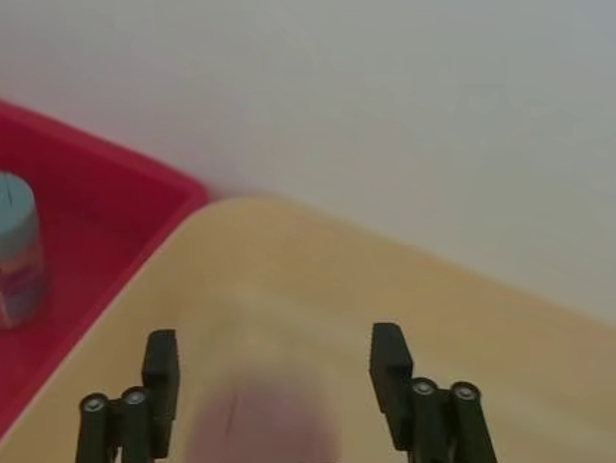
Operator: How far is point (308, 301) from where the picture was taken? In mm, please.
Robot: 359
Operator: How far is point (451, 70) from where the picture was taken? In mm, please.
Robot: 259
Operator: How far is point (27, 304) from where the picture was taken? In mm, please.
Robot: 308
